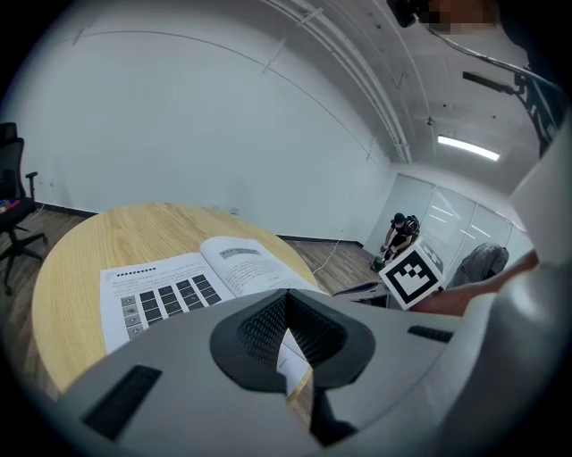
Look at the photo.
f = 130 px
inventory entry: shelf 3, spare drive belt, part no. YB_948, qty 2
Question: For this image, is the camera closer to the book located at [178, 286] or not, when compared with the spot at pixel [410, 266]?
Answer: Nope.

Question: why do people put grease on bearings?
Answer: it cuts down friction and wear so the parts turn smoothly and last longer.

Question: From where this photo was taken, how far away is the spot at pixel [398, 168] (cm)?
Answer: 316.7 cm.

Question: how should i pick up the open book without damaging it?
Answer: close it first, then grip the spine

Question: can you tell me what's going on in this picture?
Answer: it's a wide fisheye view from a gripper facing a round wooden table with an open book on it, in a white-walled room with a few people around.

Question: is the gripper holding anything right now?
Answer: no, it doesn't seem to be gripping anything.

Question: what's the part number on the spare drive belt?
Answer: the part number is YB_948.

